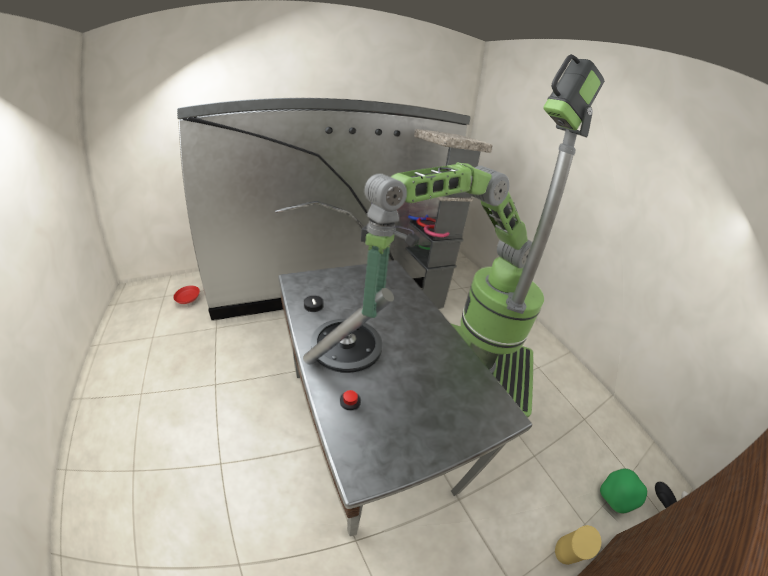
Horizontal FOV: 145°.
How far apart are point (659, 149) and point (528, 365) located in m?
1.820

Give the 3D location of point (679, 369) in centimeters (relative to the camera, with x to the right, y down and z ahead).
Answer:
(215.7, 59.5, 141.2)

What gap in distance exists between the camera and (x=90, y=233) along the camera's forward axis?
1898mm

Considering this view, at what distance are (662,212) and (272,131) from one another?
9.066ft

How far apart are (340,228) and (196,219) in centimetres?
111.3

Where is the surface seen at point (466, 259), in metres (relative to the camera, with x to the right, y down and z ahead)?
(1.034, -0.357, 3.708)

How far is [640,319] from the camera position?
5.720ft

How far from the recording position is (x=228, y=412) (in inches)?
64.42

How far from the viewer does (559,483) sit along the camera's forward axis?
1.392 m

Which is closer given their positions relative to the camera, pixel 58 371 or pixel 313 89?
pixel 58 371

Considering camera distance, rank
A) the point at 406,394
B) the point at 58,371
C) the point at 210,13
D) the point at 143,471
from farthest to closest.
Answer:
1. the point at 210,13
2. the point at 58,371
3. the point at 143,471
4. the point at 406,394

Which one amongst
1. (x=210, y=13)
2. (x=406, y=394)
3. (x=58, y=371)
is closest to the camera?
(x=406, y=394)

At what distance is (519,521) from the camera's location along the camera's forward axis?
1.214 meters

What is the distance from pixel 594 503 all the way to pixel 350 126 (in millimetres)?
3005

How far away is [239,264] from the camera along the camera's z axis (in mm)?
2167

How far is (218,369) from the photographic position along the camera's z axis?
6.232 ft

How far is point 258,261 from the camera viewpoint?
222.3 centimetres

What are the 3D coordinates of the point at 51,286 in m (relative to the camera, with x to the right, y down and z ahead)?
(-2.458, -0.011, 1.273)

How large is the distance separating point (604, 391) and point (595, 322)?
0.612m

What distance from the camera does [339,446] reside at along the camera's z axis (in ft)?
2.687

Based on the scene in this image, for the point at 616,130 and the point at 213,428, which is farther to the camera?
the point at 616,130

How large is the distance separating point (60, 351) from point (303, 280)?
2059 millimetres
